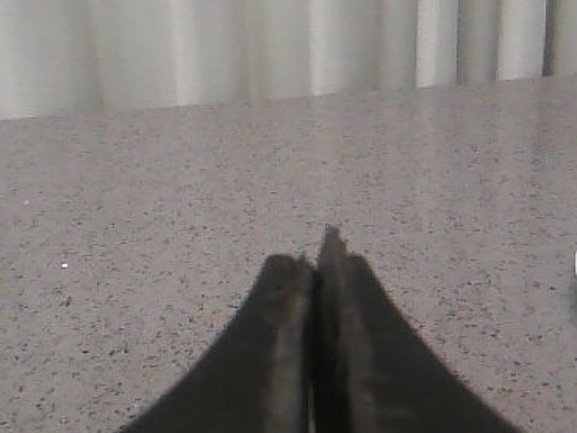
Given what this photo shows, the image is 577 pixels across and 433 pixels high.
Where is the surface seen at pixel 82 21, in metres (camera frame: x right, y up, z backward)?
(-0.193, 0.183, -0.714)

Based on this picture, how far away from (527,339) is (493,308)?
0.095 ft

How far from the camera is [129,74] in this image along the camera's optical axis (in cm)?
73.8

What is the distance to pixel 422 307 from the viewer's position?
1.380 feet

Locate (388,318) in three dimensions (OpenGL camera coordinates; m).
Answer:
(0.013, -0.013, -0.098)

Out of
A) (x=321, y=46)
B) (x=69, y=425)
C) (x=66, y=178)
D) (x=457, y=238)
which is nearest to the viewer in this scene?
(x=69, y=425)

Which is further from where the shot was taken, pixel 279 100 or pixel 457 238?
pixel 279 100

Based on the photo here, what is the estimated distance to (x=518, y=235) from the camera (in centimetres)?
48.3

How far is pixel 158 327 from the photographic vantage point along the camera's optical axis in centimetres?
41.9

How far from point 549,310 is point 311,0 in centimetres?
40.6

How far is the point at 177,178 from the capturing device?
585 millimetres

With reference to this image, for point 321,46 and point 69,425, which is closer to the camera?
point 69,425

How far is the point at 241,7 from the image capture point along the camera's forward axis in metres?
0.723

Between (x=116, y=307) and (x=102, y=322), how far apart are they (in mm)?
15

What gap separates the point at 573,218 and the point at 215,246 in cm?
23.3

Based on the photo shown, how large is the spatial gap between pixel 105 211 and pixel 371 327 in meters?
0.469

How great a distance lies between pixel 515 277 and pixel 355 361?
37.5 centimetres

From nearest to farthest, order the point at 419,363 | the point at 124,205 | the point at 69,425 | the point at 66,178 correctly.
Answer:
the point at 419,363 → the point at 69,425 → the point at 124,205 → the point at 66,178

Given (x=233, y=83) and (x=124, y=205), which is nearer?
(x=124, y=205)

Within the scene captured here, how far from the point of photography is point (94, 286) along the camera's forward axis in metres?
0.458

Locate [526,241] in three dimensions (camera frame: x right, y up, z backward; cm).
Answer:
(14.7, -1.5, -47.5)

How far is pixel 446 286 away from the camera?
0.436 metres

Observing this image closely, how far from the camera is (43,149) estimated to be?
652 millimetres
